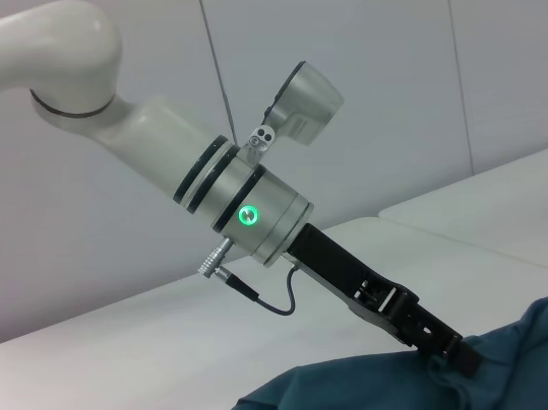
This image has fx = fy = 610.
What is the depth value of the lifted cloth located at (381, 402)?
45.7 centimetres
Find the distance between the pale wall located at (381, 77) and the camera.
98.2 centimetres
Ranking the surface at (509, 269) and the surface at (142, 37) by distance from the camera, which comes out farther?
the surface at (142, 37)
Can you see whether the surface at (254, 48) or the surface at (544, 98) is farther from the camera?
the surface at (544, 98)
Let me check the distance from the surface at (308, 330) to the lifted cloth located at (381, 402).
19.2 centimetres
